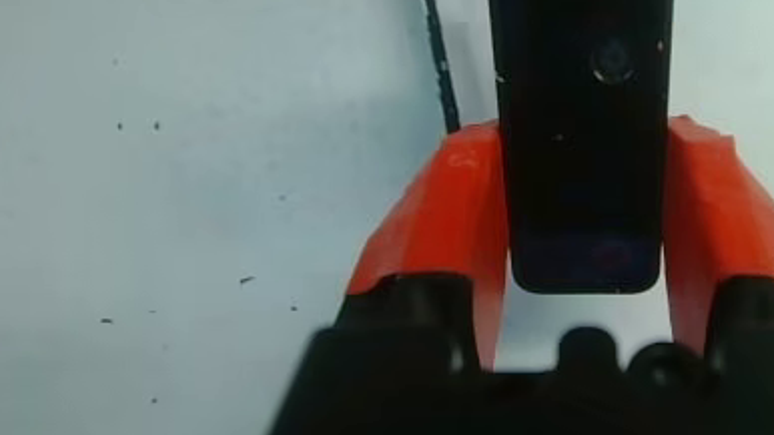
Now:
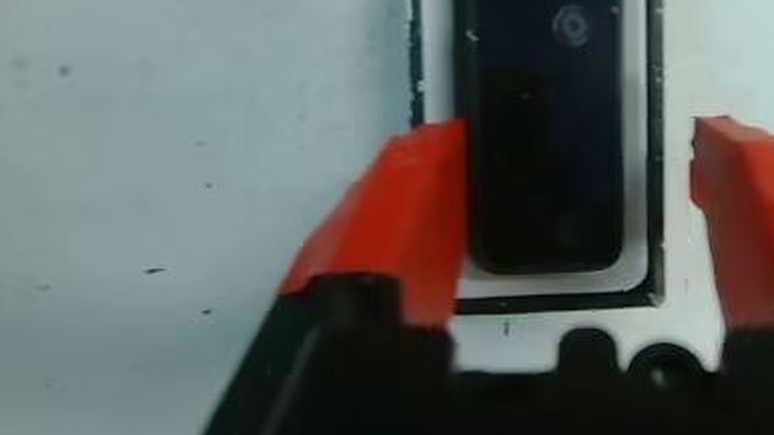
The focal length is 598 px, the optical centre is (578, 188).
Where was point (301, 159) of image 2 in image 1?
[356, 164]
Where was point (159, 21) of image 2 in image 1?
[227, 74]
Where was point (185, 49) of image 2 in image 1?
[250, 92]
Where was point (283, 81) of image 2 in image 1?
[332, 102]
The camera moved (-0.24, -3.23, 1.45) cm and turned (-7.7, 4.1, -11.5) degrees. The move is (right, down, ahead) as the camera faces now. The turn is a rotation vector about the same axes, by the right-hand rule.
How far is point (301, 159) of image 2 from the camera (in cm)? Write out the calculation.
Same point in image 1: (356, 164)
Lens distortion: small
With the camera's turn undone = (356, 164) rotated by (7.7, -4.1, 11.5) degrees = (319, 30)
Parallax in y = 30 − 159 = -129 px
Pixels from centre = 30 − 188 = -158 px
Depth = (focal length × move down − pixels from centre × move ahead) / parallax = (598 × (-3.23) − (-158) × 1.45) / (-129) = (-1931.54 − (-229.1)) / (-129) = -1702.44 / (-129) = 13.2 cm
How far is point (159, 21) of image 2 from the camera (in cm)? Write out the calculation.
Same point in image 1: (227, 74)
Lens distortion: small
With the camera's turn undone = (227, 74) rotated by (7.7, -4.1, 11.5) degrees = (191, -99)
Parallax in y = -99 − 21 = -120 px
Pixels from centre = -99 − 188 = -287 px
Depth = (focal length × move down − pixels from centre × move ahead) / parallax = (598 × (-3.23) − (-287) × 1.45) / (-120) = (-1931.54 − (-416.15)) / (-120) = -1515.39 / (-120) = 12.6 cm
